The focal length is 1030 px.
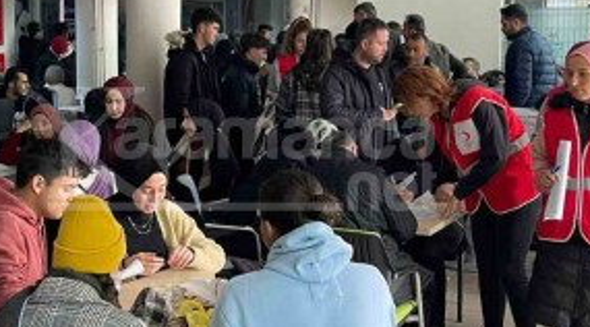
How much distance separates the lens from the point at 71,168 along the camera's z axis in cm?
339

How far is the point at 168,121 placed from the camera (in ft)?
24.8

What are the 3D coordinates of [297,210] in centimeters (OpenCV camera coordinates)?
(0, 13, 289)

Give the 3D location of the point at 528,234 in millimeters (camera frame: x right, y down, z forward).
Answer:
(1052, 322, 4738)

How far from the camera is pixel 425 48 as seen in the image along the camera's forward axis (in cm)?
685

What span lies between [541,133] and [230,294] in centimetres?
221

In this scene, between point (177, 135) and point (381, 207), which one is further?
point (177, 135)

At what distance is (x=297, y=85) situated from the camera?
20.3 ft

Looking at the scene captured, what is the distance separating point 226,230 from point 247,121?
2.39 meters

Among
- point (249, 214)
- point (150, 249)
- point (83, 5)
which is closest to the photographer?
point (150, 249)

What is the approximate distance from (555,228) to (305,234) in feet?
6.19

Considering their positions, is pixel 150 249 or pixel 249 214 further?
pixel 249 214

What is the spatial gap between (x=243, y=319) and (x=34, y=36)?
43.3 feet

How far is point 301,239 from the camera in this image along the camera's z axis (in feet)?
8.32

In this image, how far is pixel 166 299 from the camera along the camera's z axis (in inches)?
127

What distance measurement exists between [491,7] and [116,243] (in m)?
11.3

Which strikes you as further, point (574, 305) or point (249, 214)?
point (249, 214)

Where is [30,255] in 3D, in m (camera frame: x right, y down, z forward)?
(-0.84, 0.29, 3.24)

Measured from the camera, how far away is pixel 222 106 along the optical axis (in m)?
7.75

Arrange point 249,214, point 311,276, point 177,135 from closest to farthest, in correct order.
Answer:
point 311,276 < point 249,214 < point 177,135

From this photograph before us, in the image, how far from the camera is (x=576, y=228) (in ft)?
13.4

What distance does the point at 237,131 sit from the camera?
7.19 meters

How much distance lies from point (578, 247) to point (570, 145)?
1.31ft
